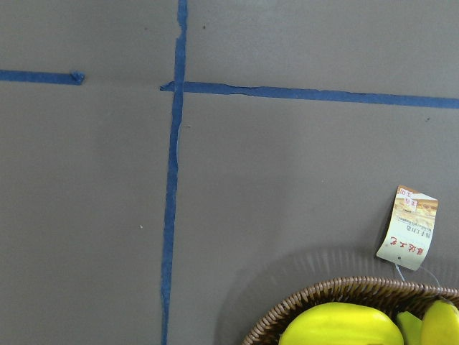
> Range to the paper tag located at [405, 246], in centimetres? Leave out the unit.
30.9
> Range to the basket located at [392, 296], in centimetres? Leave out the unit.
28.4
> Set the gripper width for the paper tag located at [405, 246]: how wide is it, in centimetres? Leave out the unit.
4.2
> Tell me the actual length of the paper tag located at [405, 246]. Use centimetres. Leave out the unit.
7.2
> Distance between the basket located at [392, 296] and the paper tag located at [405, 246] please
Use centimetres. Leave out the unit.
5.1
